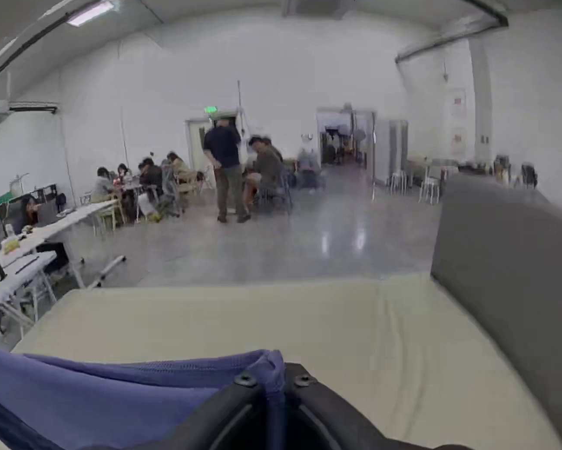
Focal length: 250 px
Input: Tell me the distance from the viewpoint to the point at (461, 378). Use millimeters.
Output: Approx. 486 mm
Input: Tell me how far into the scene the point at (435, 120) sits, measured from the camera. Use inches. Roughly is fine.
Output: Approx. 248 in
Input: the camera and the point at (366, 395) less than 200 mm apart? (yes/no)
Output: No
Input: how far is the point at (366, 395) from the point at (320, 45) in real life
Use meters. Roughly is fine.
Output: Approx. 7.46 m
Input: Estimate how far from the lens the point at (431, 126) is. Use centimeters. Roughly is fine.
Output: Approx. 635 cm
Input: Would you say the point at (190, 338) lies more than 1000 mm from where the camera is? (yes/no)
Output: No
